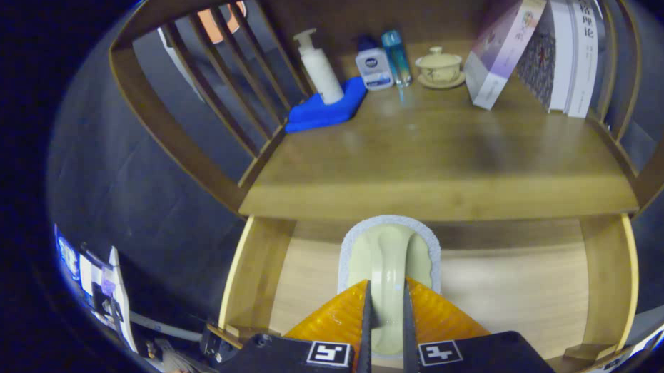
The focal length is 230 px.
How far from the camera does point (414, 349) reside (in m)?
0.058

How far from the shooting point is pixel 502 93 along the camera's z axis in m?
0.268

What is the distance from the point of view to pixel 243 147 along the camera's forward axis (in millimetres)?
363

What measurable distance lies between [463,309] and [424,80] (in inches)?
16.39

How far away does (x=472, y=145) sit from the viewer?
22.9cm

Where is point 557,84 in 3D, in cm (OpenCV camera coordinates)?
(28.2, -16.6, 15.6)

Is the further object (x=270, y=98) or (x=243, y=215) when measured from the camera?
(x=270, y=98)

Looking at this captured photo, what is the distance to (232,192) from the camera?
329mm

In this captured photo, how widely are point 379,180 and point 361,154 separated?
0.062 meters

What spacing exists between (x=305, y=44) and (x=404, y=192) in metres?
0.341

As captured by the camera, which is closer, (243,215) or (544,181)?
(544,181)

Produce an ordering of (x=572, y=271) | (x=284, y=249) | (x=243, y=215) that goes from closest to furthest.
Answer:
(x=572, y=271) < (x=243, y=215) < (x=284, y=249)

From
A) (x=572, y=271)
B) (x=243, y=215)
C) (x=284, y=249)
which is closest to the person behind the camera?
(x=572, y=271)

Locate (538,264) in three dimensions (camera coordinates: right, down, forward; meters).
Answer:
(0.256, 0.118, 0.187)

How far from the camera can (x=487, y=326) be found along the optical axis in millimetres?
175

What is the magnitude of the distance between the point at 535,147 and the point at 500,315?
242 mm

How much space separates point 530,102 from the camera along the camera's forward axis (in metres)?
0.229

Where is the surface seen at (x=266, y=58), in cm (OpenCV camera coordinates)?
(-14.4, -27.7, 36.1)

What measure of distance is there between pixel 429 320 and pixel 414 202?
15.0 cm

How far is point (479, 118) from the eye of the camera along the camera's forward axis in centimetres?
25.2

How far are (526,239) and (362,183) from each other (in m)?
0.240

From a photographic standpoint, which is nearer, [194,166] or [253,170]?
[194,166]

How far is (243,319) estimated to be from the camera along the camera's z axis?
263 mm
